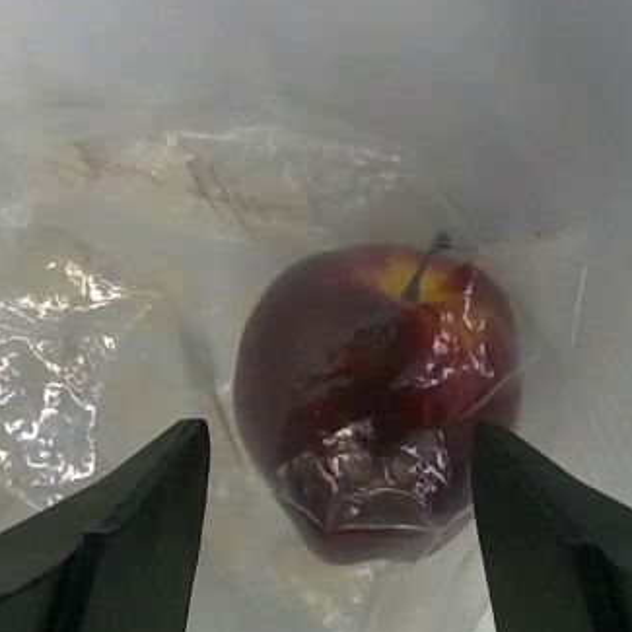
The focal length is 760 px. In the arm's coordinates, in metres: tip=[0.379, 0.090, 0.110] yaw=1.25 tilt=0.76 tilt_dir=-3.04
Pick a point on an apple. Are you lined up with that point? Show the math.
Apple: at (380, 351)
Spot straight below the gripper: (391, 397)
Offset right in the image ≈ -0.003 m
Offset up in the image ≈ 0.010 m
Image right, in the arm's axes = (cos(yaw), sin(yaw)) = (cos(1.25), sin(1.25)) = (0.315, 0.949)
Image up, in the arm's axes = (-sin(yaw), cos(yaw)) = (-0.949, 0.315)
Move = offset right · image right + offset up · image up = -0.003 · (0.315, 0.949) + 0.010 · (-0.949, 0.315) = (-0.010, 0.000) m
New position = tip + move = (0.379, 0.090) + (-0.010, 0.000) = (0.369, 0.090) m
Length of the move = √((-0.010)² + 0.000²) = 0.010 m
Lined up (within 0.02 m)? 0.010 < 0.02, so yes
